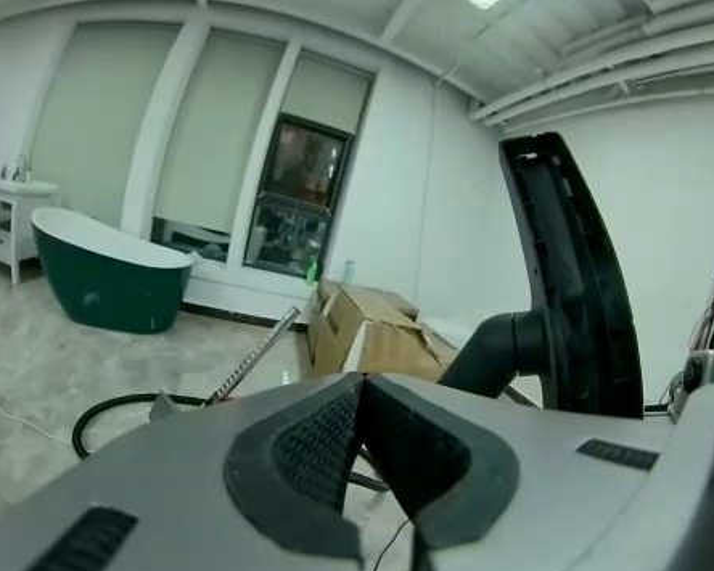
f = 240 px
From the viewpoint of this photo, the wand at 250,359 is 0.64 m away.
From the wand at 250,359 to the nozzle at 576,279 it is 0.71 m.
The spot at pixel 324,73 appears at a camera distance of 1.77 m.
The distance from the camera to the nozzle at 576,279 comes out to 0.10 m.
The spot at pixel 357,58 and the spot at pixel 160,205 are 2.23 m apart.
